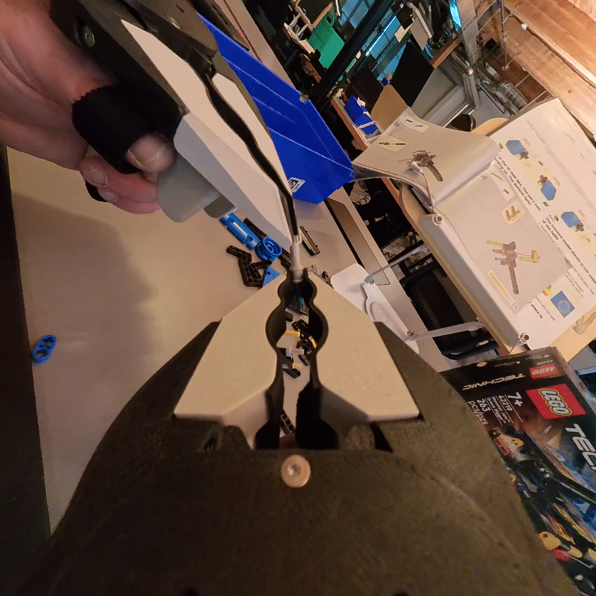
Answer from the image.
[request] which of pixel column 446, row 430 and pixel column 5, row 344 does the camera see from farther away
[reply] pixel column 5, row 344
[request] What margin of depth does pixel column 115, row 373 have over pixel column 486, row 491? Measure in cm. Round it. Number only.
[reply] 12
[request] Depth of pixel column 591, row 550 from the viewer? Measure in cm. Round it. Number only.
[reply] 24
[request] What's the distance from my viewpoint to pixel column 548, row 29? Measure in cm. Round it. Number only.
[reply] 396
